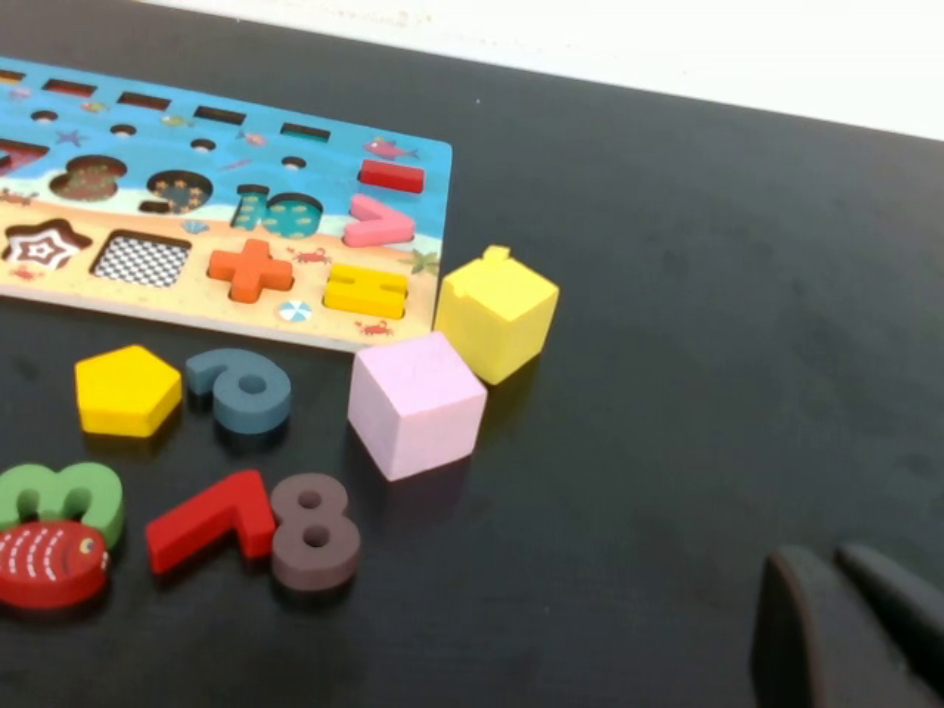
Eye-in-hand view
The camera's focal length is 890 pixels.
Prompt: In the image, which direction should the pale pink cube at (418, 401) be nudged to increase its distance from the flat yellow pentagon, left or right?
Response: Right

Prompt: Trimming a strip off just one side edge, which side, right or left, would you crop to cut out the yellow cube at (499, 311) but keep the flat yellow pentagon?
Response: Right

